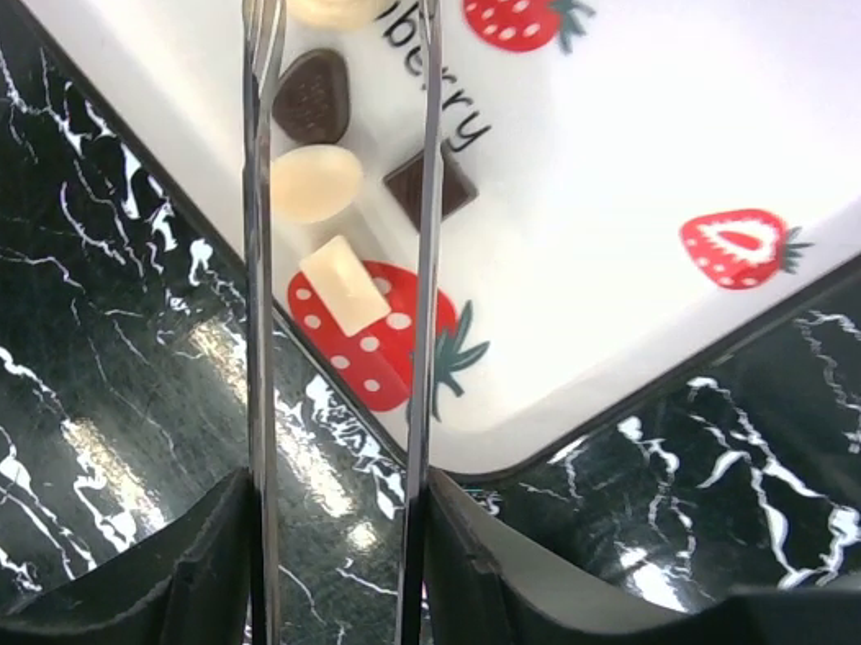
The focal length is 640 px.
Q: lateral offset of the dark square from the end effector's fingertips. That's 46mm right.
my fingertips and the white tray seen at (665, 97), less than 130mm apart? no
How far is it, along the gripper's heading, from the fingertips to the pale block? About 117mm.
